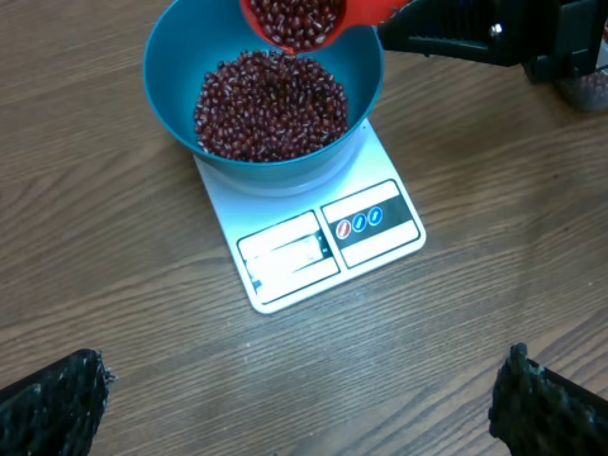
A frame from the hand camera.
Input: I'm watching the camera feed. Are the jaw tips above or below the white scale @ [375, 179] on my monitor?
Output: below
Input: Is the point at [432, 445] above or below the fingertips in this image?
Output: below
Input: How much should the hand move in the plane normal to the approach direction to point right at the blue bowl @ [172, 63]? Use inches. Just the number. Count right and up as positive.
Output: -3.9, 1.9
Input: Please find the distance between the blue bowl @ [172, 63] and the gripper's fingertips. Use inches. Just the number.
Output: 11.1
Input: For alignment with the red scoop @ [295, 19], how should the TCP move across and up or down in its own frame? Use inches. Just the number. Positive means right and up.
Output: -0.2, 3.0
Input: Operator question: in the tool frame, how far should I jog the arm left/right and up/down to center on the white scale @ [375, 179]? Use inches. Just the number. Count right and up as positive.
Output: 2.3, -1.6
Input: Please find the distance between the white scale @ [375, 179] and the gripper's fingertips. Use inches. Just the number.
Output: 10.5
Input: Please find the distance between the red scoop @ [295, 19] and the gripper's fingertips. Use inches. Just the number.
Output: 8.7
